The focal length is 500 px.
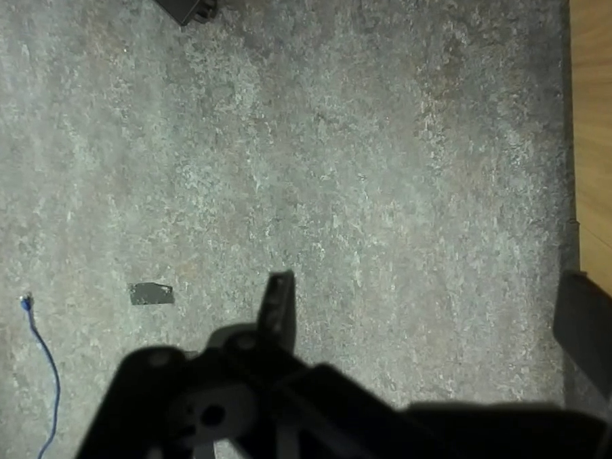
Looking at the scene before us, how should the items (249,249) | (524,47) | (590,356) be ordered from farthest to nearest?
(249,249) > (524,47) > (590,356)

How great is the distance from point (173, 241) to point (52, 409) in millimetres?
584

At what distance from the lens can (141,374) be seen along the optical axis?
10.5cm

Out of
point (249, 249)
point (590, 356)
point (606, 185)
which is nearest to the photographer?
point (590, 356)

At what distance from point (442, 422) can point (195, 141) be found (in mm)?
949

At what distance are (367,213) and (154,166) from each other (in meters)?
0.439

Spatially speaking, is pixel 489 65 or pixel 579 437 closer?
pixel 579 437

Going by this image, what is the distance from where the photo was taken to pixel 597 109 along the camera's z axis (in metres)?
0.636

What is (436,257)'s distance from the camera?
94.5 centimetres

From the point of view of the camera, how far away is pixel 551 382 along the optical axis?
3.142 feet

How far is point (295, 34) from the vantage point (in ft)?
2.929

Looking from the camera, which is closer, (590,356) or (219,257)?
(590,356)

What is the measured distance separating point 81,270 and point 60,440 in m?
0.486

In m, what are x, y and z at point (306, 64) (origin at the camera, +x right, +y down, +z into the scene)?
(0.001, -0.300, 0.902)

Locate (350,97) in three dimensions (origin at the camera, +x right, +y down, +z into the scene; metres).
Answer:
(0.082, -0.239, 0.901)

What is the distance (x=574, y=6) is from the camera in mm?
686

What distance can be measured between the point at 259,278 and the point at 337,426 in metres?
0.962

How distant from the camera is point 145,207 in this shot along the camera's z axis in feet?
3.442

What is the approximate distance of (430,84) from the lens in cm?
86.7

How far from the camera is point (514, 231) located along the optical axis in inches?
35.49

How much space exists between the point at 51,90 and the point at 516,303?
1008 mm

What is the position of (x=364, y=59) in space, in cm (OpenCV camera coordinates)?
(10.4, -30.2, 87.9)
